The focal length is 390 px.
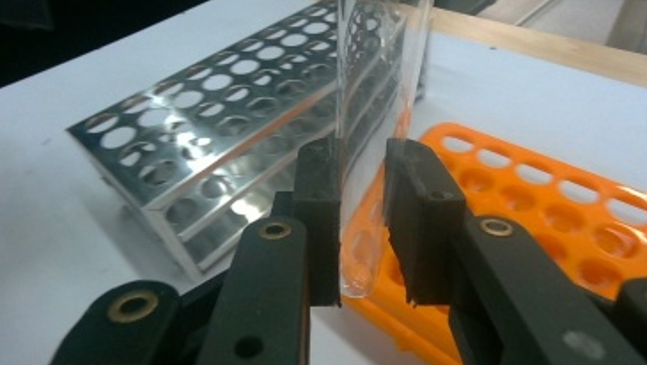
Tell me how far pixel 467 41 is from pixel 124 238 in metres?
0.370

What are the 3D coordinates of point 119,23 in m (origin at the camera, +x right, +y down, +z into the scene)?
(-0.374, -0.292, 0.708)

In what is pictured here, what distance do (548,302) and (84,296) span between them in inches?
10.25

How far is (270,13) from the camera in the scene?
0.511 meters

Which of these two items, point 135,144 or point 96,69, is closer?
point 135,144

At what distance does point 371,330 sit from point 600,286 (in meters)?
0.107

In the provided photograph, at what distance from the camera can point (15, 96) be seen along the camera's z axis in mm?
419

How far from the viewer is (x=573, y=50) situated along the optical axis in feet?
1.336

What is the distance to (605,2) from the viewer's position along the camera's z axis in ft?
6.246

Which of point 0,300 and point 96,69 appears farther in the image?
point 96,69

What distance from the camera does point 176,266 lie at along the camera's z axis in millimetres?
245

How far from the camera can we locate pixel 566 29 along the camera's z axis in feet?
5.733

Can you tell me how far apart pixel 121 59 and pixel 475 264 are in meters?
0.497

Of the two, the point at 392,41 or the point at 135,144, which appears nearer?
the point at 392,41

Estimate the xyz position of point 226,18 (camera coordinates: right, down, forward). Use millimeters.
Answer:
(-129, -218, 510)

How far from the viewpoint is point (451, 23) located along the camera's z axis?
478 millimetres

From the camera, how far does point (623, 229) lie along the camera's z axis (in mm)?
172
